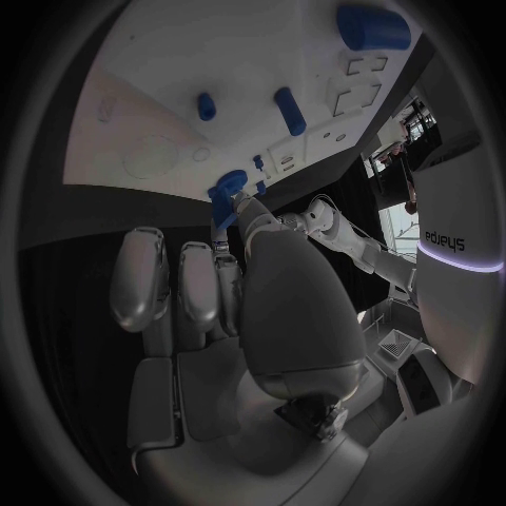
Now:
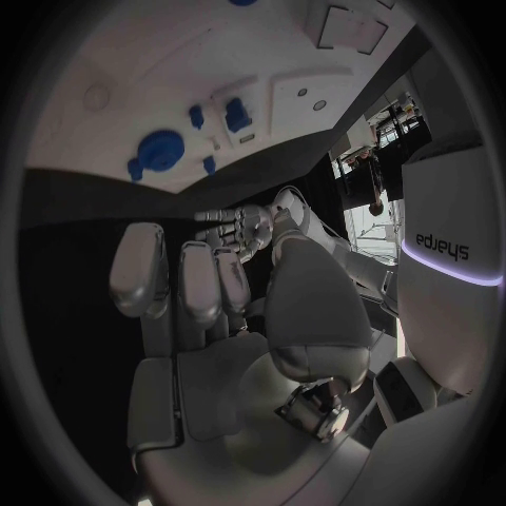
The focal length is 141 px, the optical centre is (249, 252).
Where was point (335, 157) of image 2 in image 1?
[367, 156]
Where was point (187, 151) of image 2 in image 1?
[249, 180]
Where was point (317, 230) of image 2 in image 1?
[347, 232]
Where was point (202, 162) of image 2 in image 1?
[256, 185]
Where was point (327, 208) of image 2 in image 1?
[361, 209]
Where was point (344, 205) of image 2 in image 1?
[378, 204]
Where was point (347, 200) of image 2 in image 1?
[381, 200]
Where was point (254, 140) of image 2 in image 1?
[294, 167]
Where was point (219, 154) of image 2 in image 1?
[270, 180]
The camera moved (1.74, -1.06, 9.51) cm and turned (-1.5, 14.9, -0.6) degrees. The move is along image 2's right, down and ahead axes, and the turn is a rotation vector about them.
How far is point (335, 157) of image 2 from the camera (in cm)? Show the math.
In image 1: (367, 156)
Lens distortion: too large to triangulate
Depth: about 123.5 cm
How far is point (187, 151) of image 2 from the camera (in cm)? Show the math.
In image 1: (249, 180)
Lens distortion: too large to triangulate
Depth: about 18.2 cm
